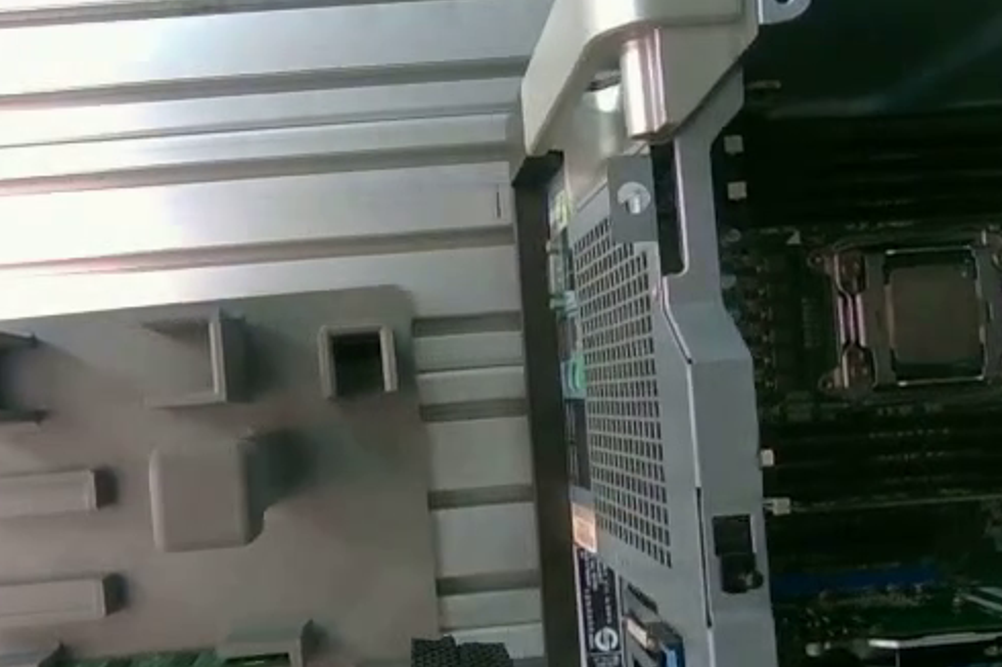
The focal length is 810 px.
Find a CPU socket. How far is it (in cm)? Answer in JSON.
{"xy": [927, 309], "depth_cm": 35.4}
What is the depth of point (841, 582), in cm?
34.5
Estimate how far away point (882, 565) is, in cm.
35.6
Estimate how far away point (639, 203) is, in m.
0.222
